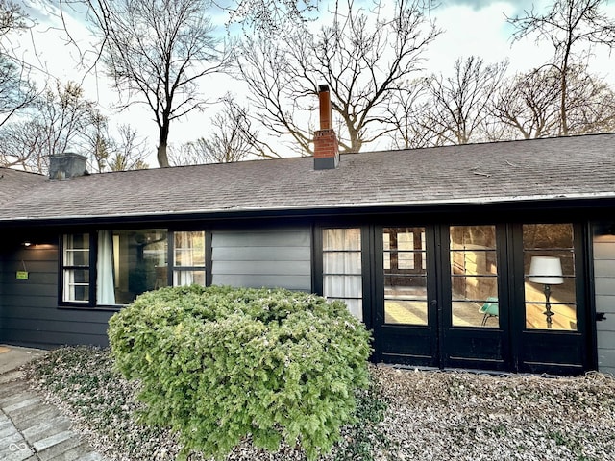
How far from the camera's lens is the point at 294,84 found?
434 inches

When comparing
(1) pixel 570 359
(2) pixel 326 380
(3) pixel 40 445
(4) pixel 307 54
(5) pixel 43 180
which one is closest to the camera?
(2) pixel 326 380

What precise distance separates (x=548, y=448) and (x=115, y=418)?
12.3 feet

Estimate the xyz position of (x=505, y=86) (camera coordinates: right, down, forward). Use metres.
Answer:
(6.67, -4.83, 10.12)

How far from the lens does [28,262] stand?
5.05 metres

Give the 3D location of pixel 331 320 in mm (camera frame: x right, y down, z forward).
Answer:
(206, 788, 2643)

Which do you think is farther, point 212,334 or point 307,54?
point 307,54

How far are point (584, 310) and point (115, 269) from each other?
646 centimetres

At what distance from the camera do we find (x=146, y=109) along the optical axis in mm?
11578

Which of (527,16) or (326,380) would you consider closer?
(326,380)

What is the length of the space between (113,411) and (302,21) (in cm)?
386

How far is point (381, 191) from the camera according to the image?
390 centimetres

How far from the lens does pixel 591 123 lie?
8.73 meters

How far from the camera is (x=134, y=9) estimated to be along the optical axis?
267 cm

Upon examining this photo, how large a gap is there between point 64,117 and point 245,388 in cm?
1316

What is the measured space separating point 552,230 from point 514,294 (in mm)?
870

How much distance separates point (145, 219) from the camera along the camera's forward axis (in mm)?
4230

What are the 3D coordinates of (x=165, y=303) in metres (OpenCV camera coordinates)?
(-1.38, 0.71, 2.93)

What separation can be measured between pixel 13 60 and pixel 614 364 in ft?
20.9

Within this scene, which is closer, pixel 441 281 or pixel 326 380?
pixel 326 380

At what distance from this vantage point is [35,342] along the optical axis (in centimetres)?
498

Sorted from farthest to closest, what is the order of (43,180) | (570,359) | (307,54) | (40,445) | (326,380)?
(307,54) > (43,180) > (570,359) > (40,445) > (326,380)

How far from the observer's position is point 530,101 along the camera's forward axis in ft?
31.9
